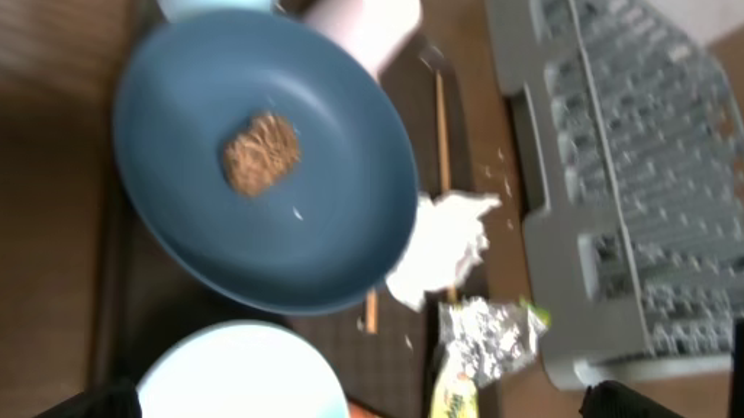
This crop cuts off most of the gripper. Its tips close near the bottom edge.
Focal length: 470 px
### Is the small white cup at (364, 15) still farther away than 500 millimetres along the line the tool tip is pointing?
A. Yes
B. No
B. No

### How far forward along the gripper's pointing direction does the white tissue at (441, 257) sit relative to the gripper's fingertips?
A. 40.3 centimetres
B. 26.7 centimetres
B. 26.7 centimetres

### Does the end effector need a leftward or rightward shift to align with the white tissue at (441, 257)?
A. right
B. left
A. right

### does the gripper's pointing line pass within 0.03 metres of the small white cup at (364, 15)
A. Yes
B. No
B. No

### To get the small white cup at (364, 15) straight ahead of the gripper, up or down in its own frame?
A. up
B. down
A. up

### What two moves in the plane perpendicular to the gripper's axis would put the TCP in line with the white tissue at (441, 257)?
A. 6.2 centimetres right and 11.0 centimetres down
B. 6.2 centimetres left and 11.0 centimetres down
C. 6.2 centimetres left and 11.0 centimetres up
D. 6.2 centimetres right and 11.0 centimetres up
A. 6.2 centimetres right and 11.0 centimetres down

